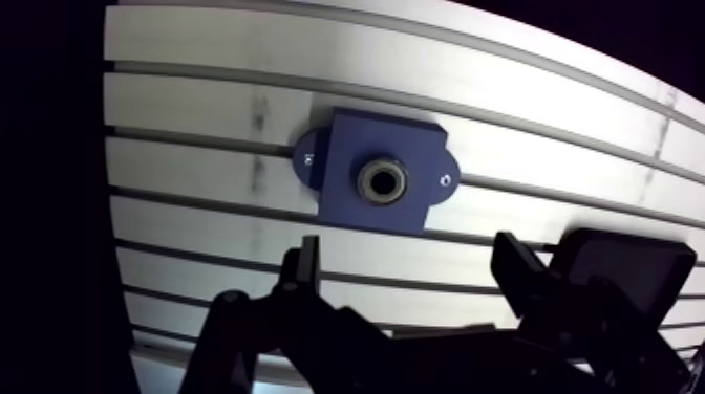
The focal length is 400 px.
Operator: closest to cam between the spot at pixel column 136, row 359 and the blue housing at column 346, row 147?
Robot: That's the blue housing at column 346, row 147.
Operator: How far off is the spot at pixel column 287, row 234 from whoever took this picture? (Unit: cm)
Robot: Somewhere near 30.8 centimeters.
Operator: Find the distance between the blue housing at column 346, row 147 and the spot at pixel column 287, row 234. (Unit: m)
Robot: Somewhere around 0.091 meters.
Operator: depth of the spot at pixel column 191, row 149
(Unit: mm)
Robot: Its depth is about 278 millimeters.
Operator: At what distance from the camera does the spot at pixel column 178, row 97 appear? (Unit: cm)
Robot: Roughly 26.1 centimeters from the viewpoint.
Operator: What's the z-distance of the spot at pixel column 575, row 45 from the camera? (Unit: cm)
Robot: The spot at pixel column 575, row 45 sits about 24.6 centimeters away.
